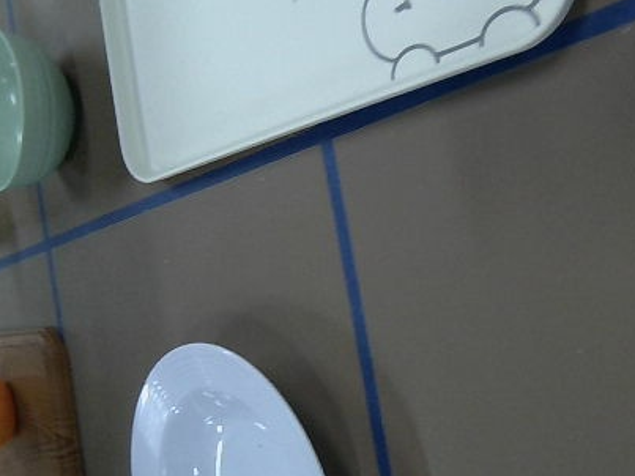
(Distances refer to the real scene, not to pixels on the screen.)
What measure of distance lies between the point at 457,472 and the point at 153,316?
294 millimetres

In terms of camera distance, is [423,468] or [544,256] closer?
[544,256]

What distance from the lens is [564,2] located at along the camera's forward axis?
289 millimetres

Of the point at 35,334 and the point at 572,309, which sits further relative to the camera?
the point at 35,334

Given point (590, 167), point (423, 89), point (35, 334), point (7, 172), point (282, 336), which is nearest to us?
point (590, 167)

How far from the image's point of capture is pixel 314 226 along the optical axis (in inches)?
16.67

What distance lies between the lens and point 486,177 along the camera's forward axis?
0.331 meters

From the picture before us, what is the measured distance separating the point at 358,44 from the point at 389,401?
0.622 ft

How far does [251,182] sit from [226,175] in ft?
0.090

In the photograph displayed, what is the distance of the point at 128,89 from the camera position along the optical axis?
0.555 m

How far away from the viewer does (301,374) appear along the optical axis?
1.449 ft

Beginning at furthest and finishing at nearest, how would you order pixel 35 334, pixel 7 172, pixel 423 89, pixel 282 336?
1. pixel 35 334
2. pixel 7 172
3. pixel 282 336
4. pixel 423 89

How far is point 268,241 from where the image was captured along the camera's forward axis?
45.6 centimetres

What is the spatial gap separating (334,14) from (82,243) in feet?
1.162

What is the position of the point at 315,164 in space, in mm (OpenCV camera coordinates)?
(-1, -42, 418)

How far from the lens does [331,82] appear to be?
1.303ft

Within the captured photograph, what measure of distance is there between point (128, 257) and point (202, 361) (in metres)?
0.166

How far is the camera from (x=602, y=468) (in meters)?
0.297

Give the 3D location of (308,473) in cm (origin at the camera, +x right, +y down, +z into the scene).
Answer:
(-0.5, 12.7, 39.2)

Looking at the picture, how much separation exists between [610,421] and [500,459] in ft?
0.207

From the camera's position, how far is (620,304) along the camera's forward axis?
0.286m

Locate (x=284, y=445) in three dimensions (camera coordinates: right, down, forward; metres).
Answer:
(-0.018, 0.116, 0.408)

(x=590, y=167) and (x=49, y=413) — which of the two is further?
(x=49, y=413)
